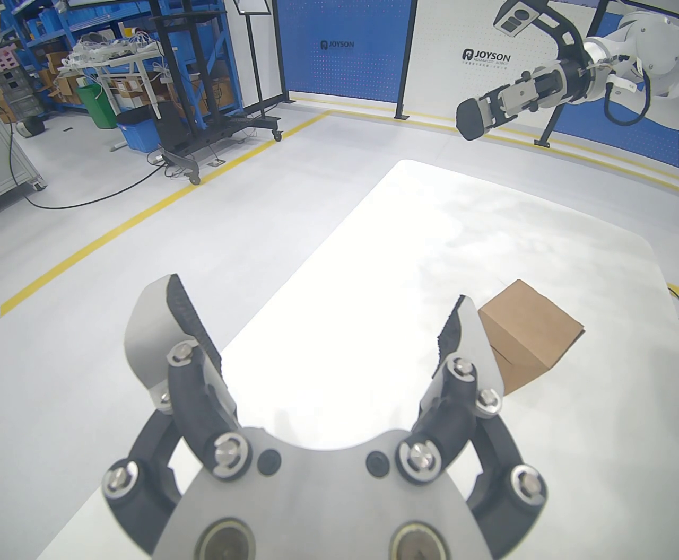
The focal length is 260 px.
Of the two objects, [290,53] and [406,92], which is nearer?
[406,92]

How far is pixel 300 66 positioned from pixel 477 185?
3403 millimetres

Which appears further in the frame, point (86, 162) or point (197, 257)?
point (86, 162)

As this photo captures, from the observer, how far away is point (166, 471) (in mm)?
71

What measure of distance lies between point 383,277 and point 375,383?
0.170 meters

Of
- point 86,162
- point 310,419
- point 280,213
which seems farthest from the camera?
point 86,162

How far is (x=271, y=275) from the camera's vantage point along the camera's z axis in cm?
124.5

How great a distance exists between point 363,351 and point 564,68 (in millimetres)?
430

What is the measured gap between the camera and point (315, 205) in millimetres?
1654

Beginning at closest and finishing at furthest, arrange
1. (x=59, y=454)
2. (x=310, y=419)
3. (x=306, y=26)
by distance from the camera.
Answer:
(x=310, y=419) → (x=59, y=454) → (x=306, y=26)

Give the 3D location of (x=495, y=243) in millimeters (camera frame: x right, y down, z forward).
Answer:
(317, -76, 460)

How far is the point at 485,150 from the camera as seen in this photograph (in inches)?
88.06

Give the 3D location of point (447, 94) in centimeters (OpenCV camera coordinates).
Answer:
(124.0, -190.9, 244.7)

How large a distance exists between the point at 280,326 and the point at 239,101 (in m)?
3.199

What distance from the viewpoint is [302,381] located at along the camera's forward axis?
0.289 meters

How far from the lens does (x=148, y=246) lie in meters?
1.416

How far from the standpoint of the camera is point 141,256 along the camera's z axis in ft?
4.457

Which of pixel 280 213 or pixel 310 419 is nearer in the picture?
pixel 310 419

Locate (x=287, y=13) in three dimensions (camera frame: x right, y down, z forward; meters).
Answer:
(-0.412, -2.985, 2.598)

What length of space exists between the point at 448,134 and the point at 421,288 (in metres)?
2.810

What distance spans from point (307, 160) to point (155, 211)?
1.219 metres

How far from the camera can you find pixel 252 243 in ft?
4.610

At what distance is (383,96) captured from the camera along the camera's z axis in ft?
9.022
